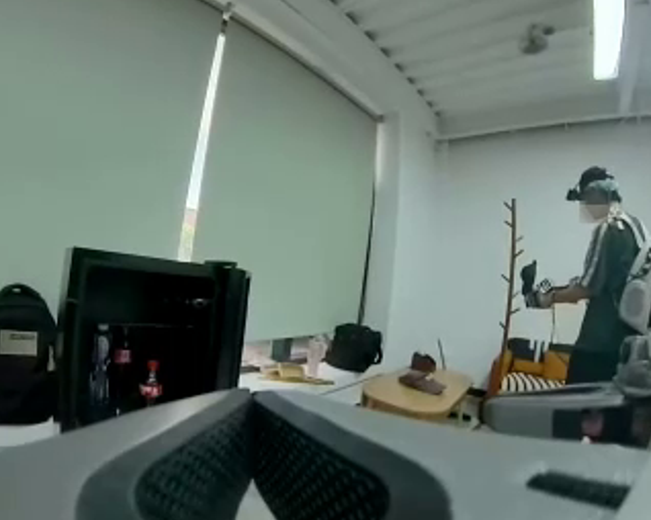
What's the depth to the spot at pixel x=506, y=70 in metres?
The camera depth at the spot at pixel x=506, y=70 is 2.40 metres.
The spot at pixel x=244, y=152 or the spot at pixel x=316, y=76, farther from camera?
Looking at the spot at pixel x=244, y=152 and the spot at pixel x=316, y=76, the one further back is the spot at pixel x=316, y=76.
Distance between the spot at pixel x=445, y=13 and the spot at pixel x=316, y=76 please
I need it in metres.
Going straight from the spot at pixel x=445, y=13 to the spot at pixel x=316, y=76 covers 1.08 metres.
Depth reading at the spot at pixel x=244, y=103 in metres?
From the viewpoint of this photo, the spot at pixel x=244, y=103 is 1.64 metres away.
What's the camera depth reading for the spot at pixel x=445, y=13 in metres?
The camera sees the spot at pixel x=445, y=13 at a depth of 1.86 metres.
